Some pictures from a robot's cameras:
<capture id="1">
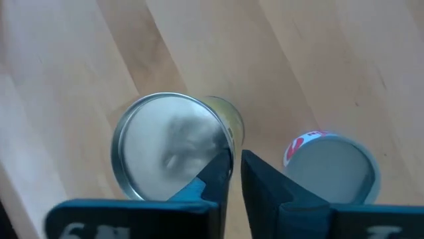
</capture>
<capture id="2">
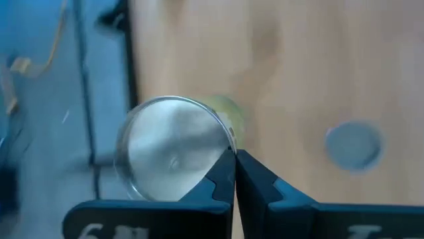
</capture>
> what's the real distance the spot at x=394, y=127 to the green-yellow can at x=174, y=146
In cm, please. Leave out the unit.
31.5
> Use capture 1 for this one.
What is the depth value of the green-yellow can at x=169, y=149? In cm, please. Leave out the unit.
13.5
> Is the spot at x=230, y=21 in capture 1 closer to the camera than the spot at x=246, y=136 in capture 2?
Yes.
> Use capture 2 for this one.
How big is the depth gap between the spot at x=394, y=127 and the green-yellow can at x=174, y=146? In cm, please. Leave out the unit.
16.5
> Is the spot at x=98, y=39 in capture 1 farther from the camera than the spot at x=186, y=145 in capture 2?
Yes.
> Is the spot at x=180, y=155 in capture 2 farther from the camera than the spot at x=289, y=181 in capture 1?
Yes.
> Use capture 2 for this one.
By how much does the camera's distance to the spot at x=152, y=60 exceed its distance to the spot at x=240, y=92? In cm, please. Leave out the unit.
7.0
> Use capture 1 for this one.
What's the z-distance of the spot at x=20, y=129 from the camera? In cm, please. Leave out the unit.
25.7
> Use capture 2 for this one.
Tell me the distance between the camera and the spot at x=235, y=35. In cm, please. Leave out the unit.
37.2
